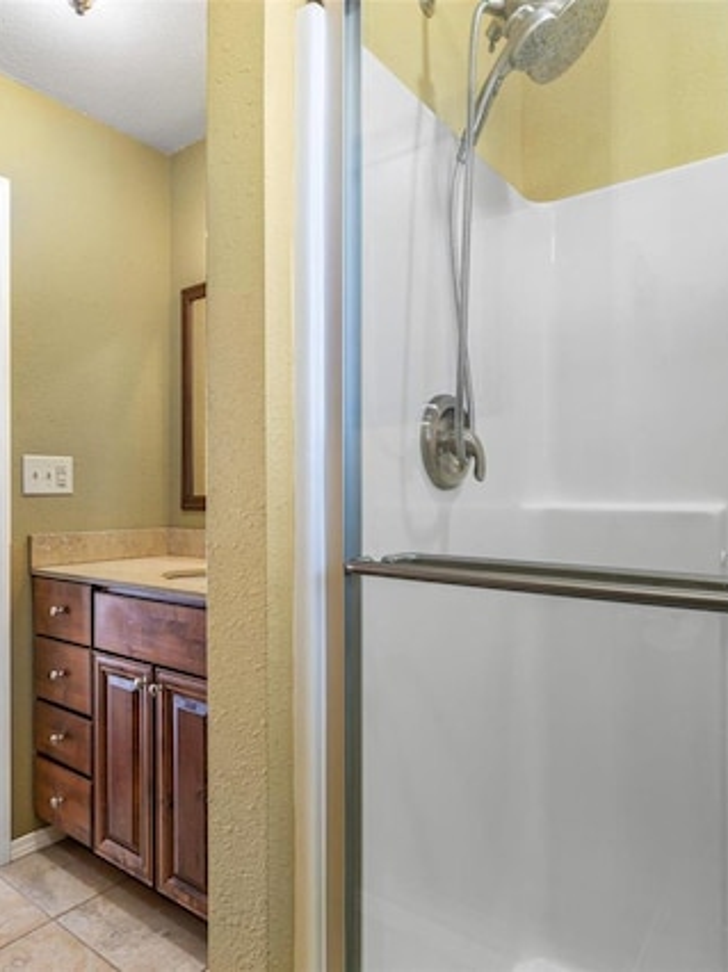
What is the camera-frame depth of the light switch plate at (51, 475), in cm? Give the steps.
Opposite edges: (22, 475), (74, 475)
Actual size across the line of sight ≈ 16.4 cm
Size in the image = 74 - 22 = 52 px
Focal length ≈ 660 px
Distance from the camera = focal length * actual size / size in the image = 660 * 16.4 / 52 = 208.2 cm
